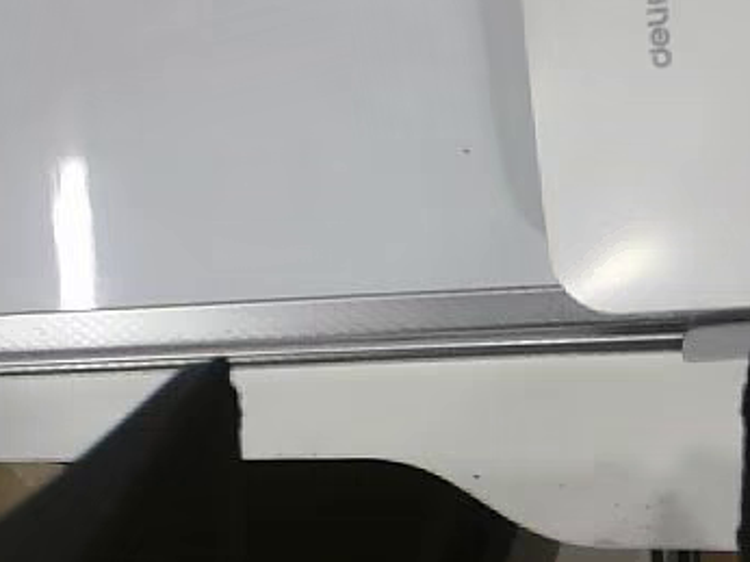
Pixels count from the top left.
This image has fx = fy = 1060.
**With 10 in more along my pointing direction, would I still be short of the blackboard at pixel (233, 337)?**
no

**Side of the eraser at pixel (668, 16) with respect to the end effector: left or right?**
The answer is right.

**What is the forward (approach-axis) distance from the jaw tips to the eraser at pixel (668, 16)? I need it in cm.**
The eraser at pixel (668, 16): 13.8 cm.

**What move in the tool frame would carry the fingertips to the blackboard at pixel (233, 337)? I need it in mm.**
It's 69 mm to the left, 87 mm down and 163 mm forward.

